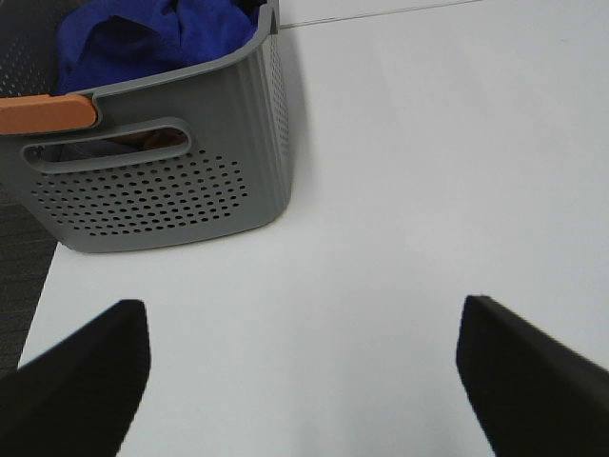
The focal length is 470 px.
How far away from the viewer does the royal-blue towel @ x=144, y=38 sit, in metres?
0.477
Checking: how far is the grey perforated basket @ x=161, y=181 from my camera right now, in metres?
0.378
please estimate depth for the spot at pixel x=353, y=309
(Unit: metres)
0.395
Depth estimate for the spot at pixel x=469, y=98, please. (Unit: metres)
0.552
